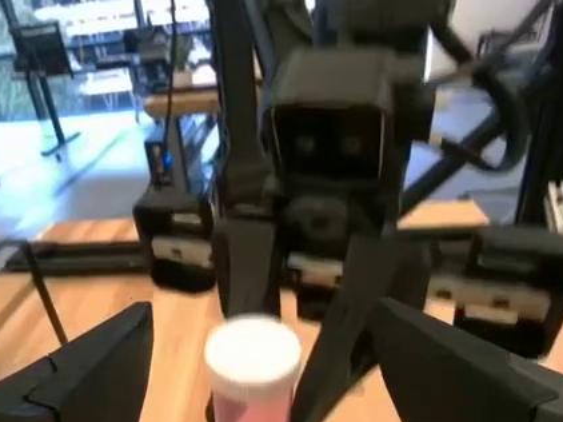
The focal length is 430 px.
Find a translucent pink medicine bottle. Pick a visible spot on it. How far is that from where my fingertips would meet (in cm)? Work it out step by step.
Where the fingertips would meet: pixel (262, 320), depth ≈ 11.0 cm
Translucent pink medicine bottle: pixel (251, 345), depth ≈ 12.0 cm
Ahead = object depth - fingertip depth = 12.0 - 11.0 = 1.0 cm
Right of the fingertips ≈ -0.2 cm
Down from the fingertips ≈ 0.9 cm
Total distance = sqrt(ahead^2 + right^2 + down^2) = sqrt(1.0^2 + (-0.2)^2 + 0.9^2) = 1.4 cm
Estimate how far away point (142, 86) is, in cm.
402.7
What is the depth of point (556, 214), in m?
0.499
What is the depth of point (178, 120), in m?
1.890
